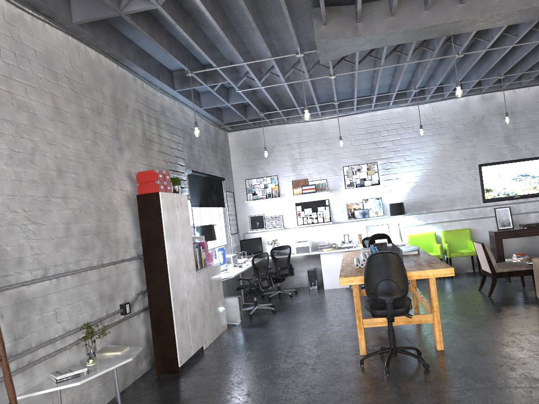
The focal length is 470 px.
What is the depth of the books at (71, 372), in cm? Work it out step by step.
Endpoints: (51, 378), (87, 367)
True span: about 30.4 cm
Apparent span = sqrt((87 - 51)^2 + (378 - 367)^2) = 38 px
Distance from the camera = focal length * true span / apparent span = 470 * 30.4 / 38 = 376.0 cm
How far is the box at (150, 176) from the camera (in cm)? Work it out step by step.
Endpoints: (136, 177), (165, 175)
True span: about 33.5 cm
Apparent span = sqrt((165 - 136)^2 + (177 - 175)^2) = 29 px
Distance from the camera = focal length * true span / apparent span = 470 * 33.5 / 29 = 542.9 cm
